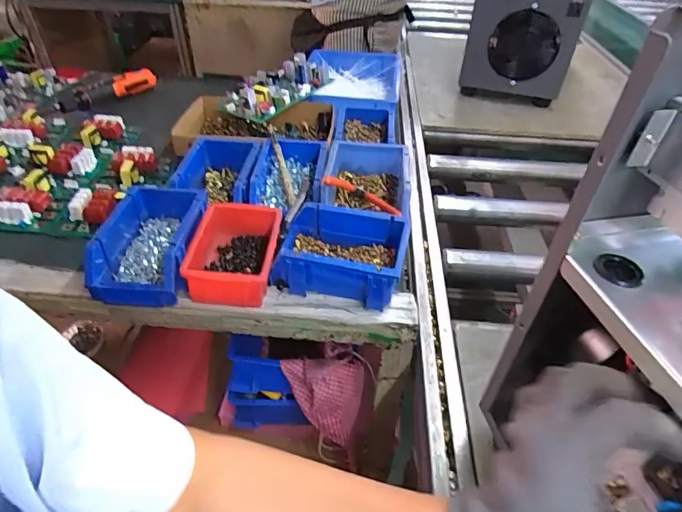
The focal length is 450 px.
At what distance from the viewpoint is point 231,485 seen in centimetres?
30.8

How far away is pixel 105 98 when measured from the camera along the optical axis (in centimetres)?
97.3

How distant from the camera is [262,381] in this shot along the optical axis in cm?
70.9

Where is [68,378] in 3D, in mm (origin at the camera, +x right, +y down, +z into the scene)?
(-156, 70, 257)

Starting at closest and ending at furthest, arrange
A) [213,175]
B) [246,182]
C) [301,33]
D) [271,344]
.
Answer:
[246,182] → [213,175] → [271,344] → [301,33]

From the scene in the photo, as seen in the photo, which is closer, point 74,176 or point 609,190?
point 609,190

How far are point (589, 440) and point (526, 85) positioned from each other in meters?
1.015

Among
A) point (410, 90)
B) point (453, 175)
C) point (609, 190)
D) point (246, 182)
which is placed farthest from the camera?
point (410, 90)

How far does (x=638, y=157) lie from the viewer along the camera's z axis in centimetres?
26.7

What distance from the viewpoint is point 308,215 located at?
23.20 inches

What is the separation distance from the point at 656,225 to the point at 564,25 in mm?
869

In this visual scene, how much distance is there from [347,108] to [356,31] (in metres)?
0.528

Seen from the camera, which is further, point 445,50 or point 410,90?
point 445,50

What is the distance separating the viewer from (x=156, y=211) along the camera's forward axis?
2.024ft

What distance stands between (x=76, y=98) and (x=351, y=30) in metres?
0.727

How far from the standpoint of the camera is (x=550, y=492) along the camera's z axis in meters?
0.231

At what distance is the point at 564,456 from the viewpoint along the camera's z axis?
0.772 feet

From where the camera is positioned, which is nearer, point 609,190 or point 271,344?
point 609,190

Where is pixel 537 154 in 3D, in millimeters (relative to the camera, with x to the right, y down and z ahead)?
(451, -234, 1037)

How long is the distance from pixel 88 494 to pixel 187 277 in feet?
0.898

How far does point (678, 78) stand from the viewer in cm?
24.5

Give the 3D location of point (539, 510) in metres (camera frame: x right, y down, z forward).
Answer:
(0.102, 0.130, 0.231)

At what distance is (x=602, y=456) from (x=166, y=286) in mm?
429
